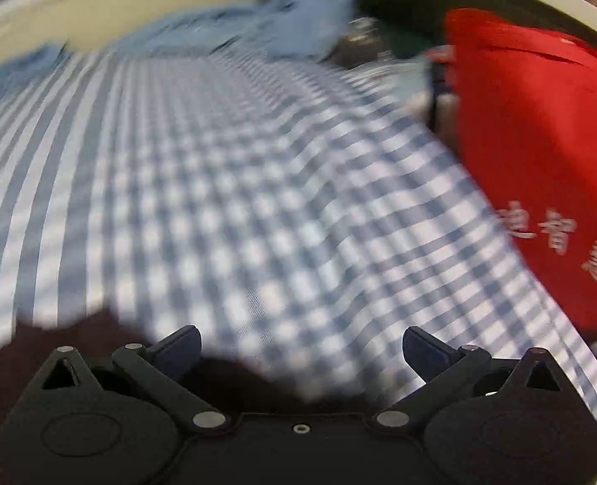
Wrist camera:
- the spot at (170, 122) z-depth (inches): 16.0
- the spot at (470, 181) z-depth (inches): 14.1
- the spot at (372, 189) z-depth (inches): 14.0
